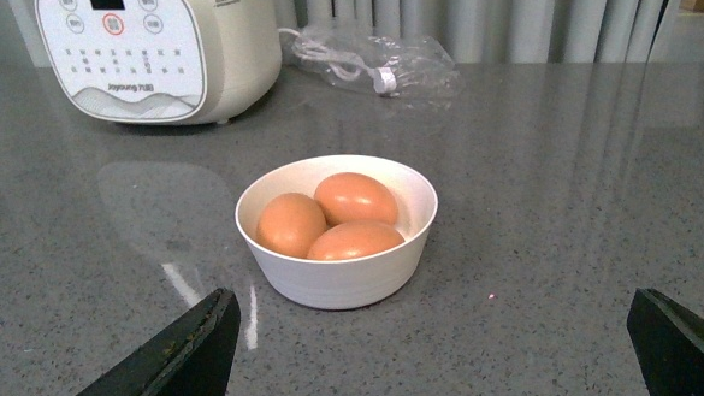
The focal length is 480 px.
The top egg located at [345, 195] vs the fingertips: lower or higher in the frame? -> higher
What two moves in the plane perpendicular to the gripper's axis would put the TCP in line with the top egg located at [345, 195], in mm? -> 34 left; 82 down
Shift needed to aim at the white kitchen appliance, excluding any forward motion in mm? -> 207 left; 10 up
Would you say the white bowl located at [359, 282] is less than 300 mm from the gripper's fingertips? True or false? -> true
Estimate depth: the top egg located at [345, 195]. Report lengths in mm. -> 302
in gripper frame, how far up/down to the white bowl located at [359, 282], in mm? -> 94 down
